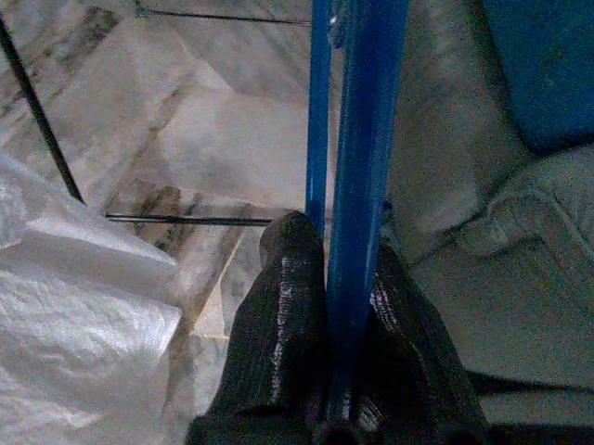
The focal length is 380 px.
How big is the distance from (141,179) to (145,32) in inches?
16.94

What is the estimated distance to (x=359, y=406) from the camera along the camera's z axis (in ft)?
0.21

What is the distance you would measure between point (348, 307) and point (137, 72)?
104.9 cm

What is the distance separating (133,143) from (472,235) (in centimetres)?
74.8

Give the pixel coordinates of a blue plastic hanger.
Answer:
[360, 140]

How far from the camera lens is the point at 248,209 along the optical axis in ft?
2.75

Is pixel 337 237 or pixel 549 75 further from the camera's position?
pixel 549 75

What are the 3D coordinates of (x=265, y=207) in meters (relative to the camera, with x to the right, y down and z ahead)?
(-0.072, -0.029, 0.844)

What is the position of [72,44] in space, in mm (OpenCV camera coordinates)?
(-572, -446, 954)

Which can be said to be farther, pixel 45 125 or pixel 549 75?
pixel 45 125

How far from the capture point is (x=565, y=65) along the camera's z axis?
365 mm

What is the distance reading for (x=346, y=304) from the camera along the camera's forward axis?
62mm

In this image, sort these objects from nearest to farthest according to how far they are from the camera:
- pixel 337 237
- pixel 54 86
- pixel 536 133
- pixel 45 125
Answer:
pixel 337 237
pixel 536 133
pixel 45 125
pixel 54 86

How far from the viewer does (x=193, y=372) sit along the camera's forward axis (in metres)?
0.71

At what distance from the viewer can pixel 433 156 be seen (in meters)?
0.53

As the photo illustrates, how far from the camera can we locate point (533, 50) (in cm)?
40.6

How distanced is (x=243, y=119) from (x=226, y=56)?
0.20 metres

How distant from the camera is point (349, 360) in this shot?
0.211 feet
